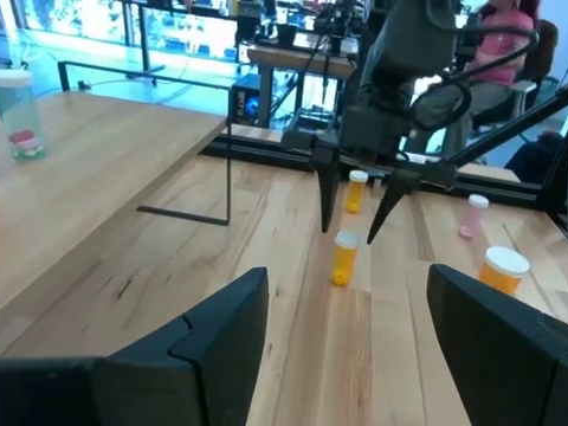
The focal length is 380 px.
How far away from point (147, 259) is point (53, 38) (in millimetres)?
4883

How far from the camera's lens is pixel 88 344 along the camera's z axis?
34.7cm

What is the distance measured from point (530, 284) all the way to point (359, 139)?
321mm

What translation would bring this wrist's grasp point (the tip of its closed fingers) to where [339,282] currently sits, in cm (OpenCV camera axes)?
(4.5, 5.9, 32.7)

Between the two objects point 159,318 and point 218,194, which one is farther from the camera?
point 218,194

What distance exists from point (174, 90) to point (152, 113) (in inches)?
139.44

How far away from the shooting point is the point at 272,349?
0.356m

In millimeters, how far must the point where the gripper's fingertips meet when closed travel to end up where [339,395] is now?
253

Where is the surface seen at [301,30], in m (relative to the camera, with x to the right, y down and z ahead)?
(0.099, -1.020, 2.138)

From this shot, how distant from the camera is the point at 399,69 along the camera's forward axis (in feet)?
1.012

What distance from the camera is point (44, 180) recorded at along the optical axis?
11.28 inches

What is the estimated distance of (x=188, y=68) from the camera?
4.215 meters

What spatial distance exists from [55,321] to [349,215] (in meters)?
0.388

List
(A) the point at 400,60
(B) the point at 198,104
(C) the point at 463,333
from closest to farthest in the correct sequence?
(C) the point at 463,333, (A) the point at 400,60, (B) the point at 198,104

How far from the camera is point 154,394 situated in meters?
0.048

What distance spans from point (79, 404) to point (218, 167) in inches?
25.88

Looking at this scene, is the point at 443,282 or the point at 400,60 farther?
the point at 400,60

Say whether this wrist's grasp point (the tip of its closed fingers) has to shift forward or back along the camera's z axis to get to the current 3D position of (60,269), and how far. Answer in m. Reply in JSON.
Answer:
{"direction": "forward", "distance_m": 0.110}

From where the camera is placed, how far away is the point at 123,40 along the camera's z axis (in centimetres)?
423.0

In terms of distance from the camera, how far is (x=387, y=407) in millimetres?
314

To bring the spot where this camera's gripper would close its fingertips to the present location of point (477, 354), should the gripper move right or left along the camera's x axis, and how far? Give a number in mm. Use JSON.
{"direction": "right", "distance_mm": 22}

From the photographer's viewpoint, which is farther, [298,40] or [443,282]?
[298,40]

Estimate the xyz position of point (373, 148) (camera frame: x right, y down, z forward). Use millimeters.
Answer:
(82, -59, 346)

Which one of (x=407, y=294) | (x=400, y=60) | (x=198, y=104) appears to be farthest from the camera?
(x=198, y=104)

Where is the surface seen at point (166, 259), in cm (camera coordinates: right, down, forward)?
(-13.6, 5.4, 45.5)

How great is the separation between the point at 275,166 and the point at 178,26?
156.60 inches

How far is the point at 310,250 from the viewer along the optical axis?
1.625ft
